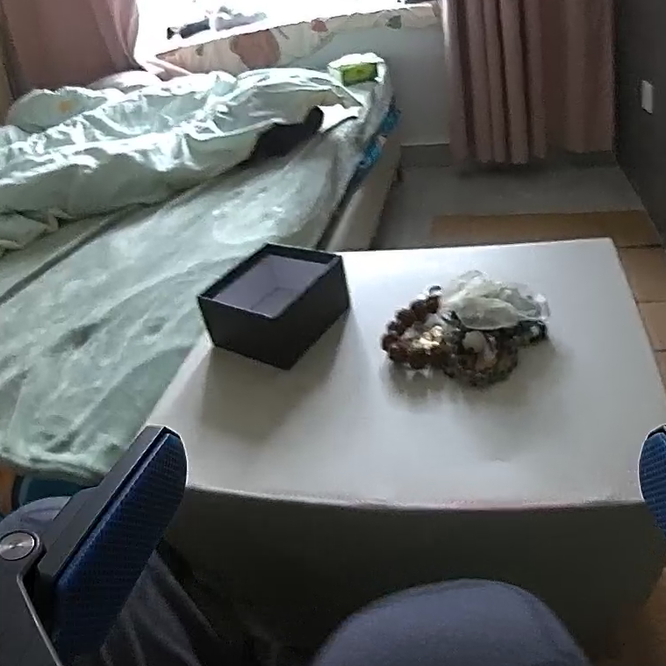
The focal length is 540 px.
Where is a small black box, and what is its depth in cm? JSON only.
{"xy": [254, 323], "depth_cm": 47.3}
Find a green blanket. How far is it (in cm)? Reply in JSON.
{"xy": [15, 184], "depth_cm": 91.0}
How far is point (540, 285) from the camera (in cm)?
55.1
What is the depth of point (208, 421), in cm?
43.1
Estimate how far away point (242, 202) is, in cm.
87.3
